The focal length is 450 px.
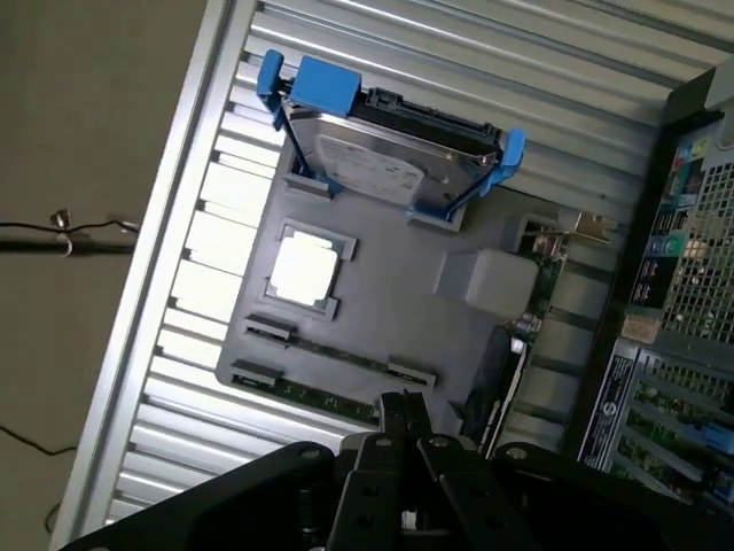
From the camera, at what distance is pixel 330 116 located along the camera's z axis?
19.7 centimetres

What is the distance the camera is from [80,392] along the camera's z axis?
118.2cm

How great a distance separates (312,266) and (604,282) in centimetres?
22.6

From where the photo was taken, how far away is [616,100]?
34.7 cm

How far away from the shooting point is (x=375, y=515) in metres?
0.078

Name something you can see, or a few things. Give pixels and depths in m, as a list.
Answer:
- square processor (303, 265): 0.331 m
- hard drive (384, 156): 0.224 m
- ram (306, 394): 0.336 m
- grey holder (389, 303): 0.345 m

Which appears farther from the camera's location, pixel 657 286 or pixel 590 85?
pixel 590 85

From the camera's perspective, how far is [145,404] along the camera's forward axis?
35.5cm

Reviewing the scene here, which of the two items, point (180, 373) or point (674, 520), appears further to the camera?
point (180, 373)

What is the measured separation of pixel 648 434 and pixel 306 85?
0.985 feet

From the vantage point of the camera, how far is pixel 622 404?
0.338 m

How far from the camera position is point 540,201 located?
1.143ft

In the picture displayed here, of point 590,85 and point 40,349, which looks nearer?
point 590,85

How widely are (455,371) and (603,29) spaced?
28.9cm

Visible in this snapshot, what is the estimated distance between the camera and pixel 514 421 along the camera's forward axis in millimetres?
354

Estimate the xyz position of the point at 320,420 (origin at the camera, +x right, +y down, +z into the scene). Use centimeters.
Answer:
(-3.6, 11.0, 35.3)

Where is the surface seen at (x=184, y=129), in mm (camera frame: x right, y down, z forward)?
(-140, -117, 345)

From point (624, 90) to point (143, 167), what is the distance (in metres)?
1.116
